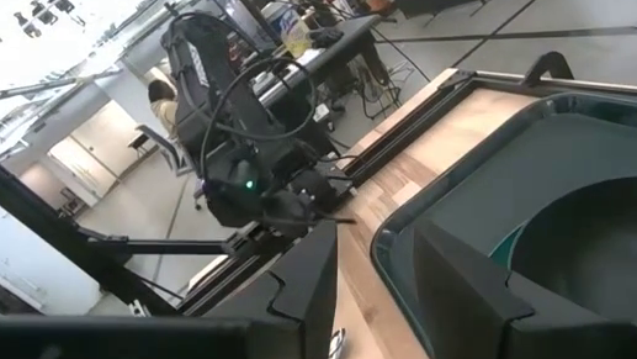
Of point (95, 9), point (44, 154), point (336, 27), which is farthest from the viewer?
point (44, 154)

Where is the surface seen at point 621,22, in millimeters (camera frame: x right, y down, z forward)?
(1780, -919, 2216)

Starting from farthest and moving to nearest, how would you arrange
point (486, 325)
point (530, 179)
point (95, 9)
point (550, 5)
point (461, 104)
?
1. point (95, 9)
2. point (550, 5)
3. point (461, 104)
4. point (530, 179)
5. point (486, 325)

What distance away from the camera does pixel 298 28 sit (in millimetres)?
1400

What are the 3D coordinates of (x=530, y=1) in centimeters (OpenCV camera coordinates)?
(177.4, -148.4, 319.6)

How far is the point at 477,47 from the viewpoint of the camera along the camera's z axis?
10.528ft

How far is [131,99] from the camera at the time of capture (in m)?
3.992

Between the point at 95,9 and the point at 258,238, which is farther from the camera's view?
the point at 95,9

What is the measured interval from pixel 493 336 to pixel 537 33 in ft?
10.855

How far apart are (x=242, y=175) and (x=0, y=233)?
3.972m

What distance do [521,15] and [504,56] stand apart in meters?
0.644

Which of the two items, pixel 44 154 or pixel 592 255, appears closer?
pixel 592 255

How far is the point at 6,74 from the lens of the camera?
11.641ft

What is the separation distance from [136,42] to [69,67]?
621 millimetres

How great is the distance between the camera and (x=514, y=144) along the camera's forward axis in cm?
54.8

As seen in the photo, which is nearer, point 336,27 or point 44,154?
point 336,27

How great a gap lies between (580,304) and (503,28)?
341.4 centimetres

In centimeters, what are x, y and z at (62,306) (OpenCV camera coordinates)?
(-232.4, 115.0, 375.1)

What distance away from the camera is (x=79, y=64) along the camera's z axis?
3.726 m

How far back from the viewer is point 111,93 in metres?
3.915

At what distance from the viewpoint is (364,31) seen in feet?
4.045

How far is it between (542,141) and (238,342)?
1.874ft

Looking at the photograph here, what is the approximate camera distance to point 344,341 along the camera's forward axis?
47.9 cm
